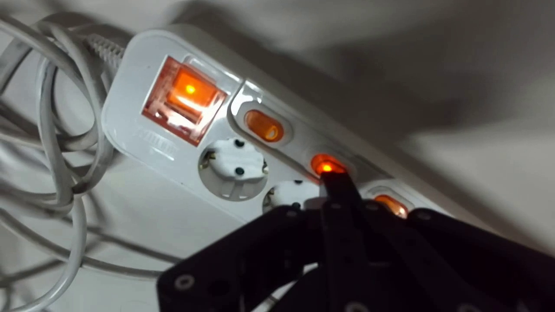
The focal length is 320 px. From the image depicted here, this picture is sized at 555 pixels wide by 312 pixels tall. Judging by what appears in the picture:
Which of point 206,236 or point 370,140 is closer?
point 370,140

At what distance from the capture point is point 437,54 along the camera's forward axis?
0.17 metres

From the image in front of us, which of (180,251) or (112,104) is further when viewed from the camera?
(180,251)

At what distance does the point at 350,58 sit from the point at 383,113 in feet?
0.13

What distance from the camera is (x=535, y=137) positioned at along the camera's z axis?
18.9cm

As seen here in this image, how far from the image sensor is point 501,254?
0.10m

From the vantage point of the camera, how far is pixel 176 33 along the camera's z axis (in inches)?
5.68

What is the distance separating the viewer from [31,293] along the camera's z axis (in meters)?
0.30

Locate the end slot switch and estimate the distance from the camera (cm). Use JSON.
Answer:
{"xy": [263, 125], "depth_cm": 15.6}

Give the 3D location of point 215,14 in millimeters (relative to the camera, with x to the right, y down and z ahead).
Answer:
(-35, -80, 177)

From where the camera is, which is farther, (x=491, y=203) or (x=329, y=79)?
(x=491, y=203)

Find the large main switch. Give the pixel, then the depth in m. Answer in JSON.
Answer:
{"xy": [190, 90], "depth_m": 0.153}

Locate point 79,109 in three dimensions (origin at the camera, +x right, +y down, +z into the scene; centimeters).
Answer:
(-13.1, -3.2, 21.0)

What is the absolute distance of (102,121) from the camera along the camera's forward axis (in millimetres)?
166

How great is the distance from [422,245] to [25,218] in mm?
293

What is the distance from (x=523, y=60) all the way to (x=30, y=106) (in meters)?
0.30

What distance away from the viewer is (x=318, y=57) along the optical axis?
0.18m

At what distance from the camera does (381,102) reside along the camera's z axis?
0.621 ft

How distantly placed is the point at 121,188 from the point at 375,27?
20.3 centimetres
